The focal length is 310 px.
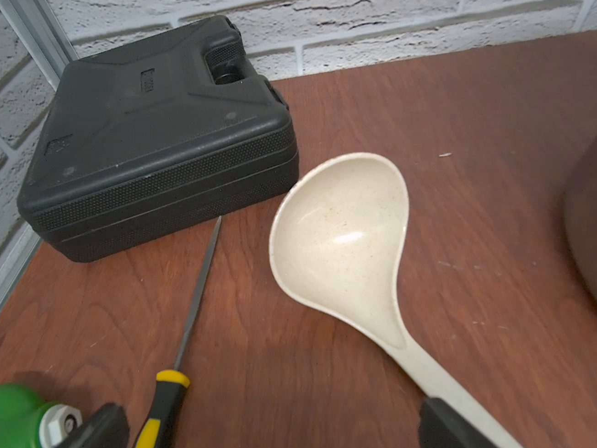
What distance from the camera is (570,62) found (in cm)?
32.4

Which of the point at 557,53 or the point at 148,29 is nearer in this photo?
the point at 557,53

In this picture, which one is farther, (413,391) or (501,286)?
(501,286)

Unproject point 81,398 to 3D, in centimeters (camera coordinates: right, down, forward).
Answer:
(-12.8, 9.6, 16.8)

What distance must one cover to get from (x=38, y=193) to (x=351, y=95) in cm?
28.8

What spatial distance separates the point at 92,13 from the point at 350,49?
309mm

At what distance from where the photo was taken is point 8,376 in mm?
181

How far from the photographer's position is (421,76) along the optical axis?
0.34 metres

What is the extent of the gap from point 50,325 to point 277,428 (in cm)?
17.4

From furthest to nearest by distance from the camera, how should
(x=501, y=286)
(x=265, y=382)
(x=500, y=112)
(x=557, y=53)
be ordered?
(x=557, y=53)
(x=500, y=112)
(x=501, y=286)
(x=265, y=382)

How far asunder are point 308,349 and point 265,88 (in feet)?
0.57

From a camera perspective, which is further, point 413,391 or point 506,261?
point 506,261

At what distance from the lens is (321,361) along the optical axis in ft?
0.55

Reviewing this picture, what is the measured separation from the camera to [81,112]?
239 millimetres

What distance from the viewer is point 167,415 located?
14.8 cm

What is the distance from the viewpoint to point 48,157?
20.4 cm

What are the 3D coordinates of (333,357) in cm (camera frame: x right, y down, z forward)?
(1.9, 6.9, 16.9)

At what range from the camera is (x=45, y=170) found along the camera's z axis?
0.20 metres

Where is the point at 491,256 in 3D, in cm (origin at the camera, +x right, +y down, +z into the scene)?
(11.8, 2.0, 20.0)

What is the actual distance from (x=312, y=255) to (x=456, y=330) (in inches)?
3.40

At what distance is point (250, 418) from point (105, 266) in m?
0.16

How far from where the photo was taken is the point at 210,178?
0.21 metres

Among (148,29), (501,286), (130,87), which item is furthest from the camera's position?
(148,29)
